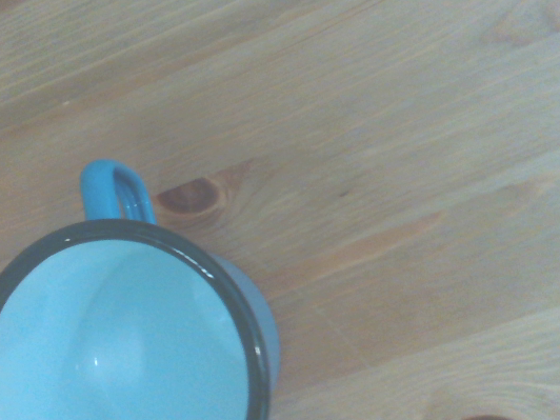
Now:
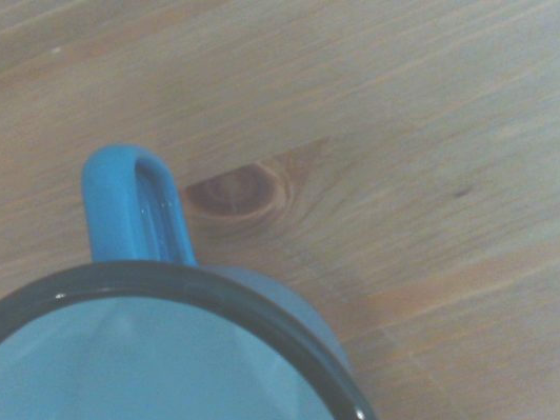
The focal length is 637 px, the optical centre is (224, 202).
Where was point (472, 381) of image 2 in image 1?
[355, 323]
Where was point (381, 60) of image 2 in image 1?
[288, 105]
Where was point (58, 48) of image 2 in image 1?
[67, 103]
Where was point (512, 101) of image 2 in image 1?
[375, 130]
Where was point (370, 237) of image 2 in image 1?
[284, 226]
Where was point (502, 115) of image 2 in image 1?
[369, 140]
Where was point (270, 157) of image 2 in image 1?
[214, 173]
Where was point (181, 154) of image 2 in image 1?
[153, 173]
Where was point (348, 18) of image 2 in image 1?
[265, 77]
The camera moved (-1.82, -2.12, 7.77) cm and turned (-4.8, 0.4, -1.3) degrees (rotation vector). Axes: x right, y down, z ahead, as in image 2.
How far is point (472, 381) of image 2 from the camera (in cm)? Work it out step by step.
Match in image 1: (355, 323)
Lens distortion: small
Without the rotation = (355, 323) rotated by (4.8, -0.4, 1.3) degrees = (347, 271)
Parallax in x = 347 − 472 = -125 px
Pixels from centre = 347 − 224 = 123 px
Depth = (focal length × move right − pixels from centre × move ahead) / parallax = (637 × (-1.82) − 123 × 7.77) / (-125) = (-1159.34 − 955.71) / (-125) = -2115.05 / (-125) = 16.9 cm
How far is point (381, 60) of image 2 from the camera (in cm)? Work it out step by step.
Match in image 1: (288, 105)
Lens distortion: small
Without the rotation = (288, 105) rotated by (4.8, -0.4, 1.3) degrees = (287, 51)
Parallax in x = 287 − 381 = -94 px
Pixels from centre = 287 − 224 = 63 px
Depth = (focal length × move right − pixels from centre × move ahead) / parallax = (637 × (-1.82) − 63 × 7.77) / (-94) = (-1159.34 − 489.51) / (-94) = -1648.85 / (-94) = 17.5 cm
